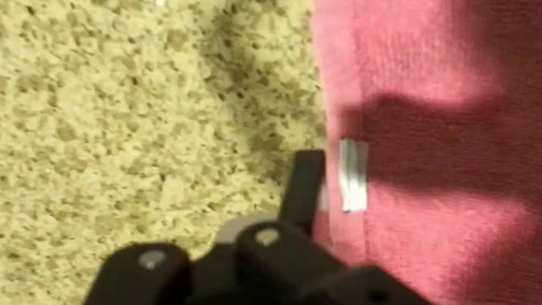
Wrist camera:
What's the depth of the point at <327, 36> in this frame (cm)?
Estimated at 21.0cm.
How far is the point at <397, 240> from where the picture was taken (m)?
Around 0.238m.
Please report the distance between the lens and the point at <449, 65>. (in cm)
Looks like 20.2cm.
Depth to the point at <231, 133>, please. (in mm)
The point at <231, 133> sits about 247mm away.
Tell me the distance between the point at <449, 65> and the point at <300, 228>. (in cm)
About 10.1cm, straight-line.
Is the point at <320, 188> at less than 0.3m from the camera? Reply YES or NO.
YES
